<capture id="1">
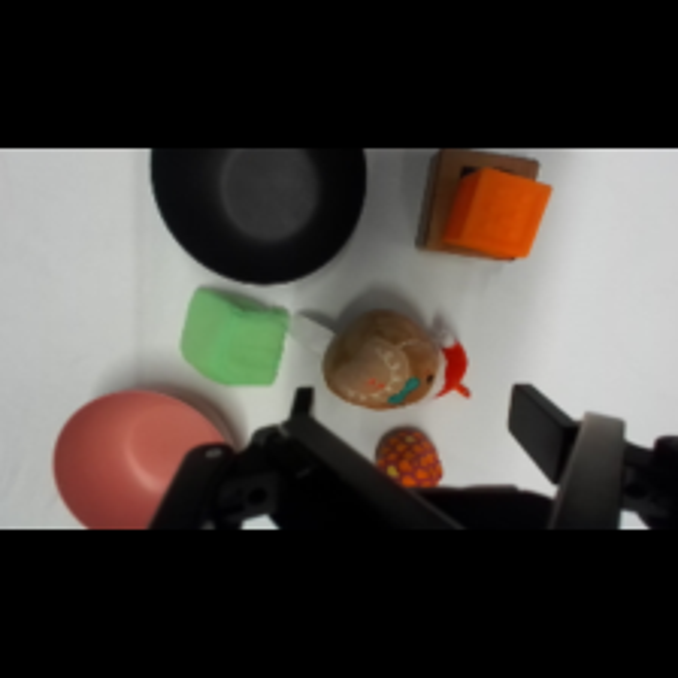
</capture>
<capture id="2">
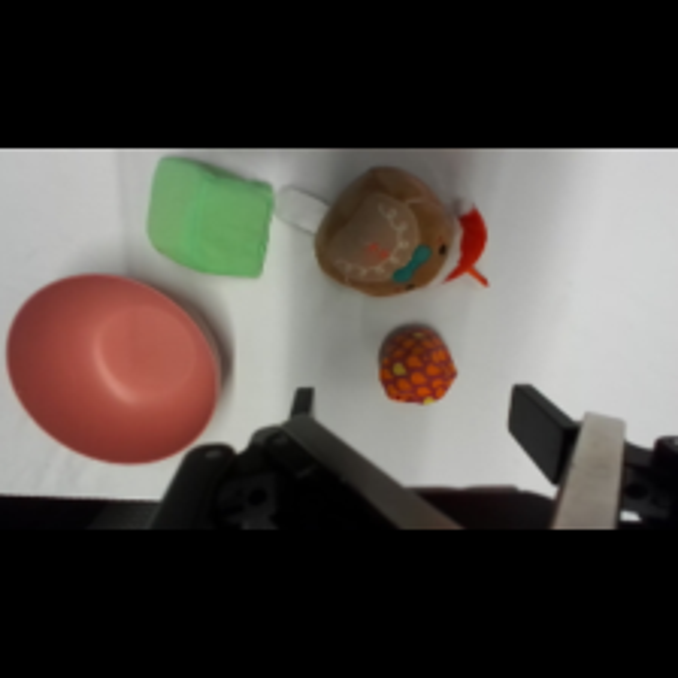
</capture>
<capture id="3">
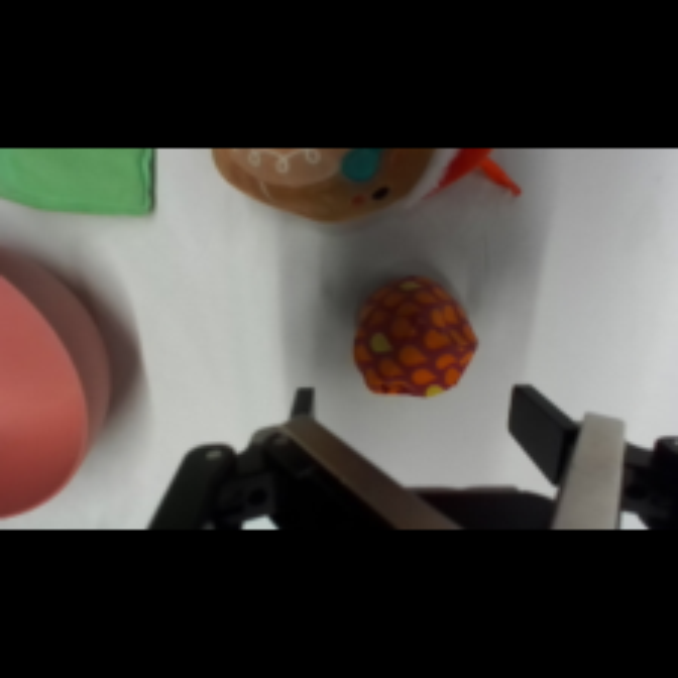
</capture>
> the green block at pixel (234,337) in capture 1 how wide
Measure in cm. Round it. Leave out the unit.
10
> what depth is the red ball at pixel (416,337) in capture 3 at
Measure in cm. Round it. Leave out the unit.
18
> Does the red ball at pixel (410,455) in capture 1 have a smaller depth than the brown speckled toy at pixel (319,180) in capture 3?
no
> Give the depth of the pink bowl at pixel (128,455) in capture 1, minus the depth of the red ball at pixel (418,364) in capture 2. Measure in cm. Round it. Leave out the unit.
9
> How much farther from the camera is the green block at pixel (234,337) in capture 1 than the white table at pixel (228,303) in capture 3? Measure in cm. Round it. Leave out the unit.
11
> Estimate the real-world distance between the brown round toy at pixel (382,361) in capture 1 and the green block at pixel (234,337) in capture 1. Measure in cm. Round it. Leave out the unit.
14
